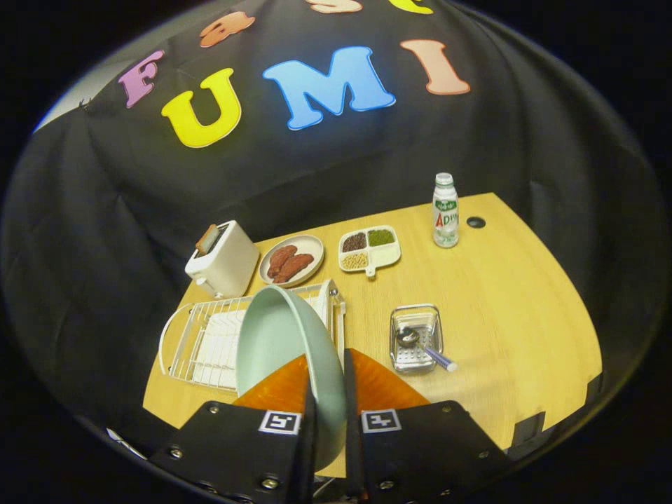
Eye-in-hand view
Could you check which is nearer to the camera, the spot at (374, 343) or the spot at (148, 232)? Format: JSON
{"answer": "spot at (374, 343)"}
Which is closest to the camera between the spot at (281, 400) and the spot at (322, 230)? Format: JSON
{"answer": "spot at (281, 400)"}
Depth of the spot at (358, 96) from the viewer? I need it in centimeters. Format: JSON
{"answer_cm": 52.0}
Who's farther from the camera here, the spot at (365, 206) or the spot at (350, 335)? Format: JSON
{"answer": "spot at (365, 206)"}
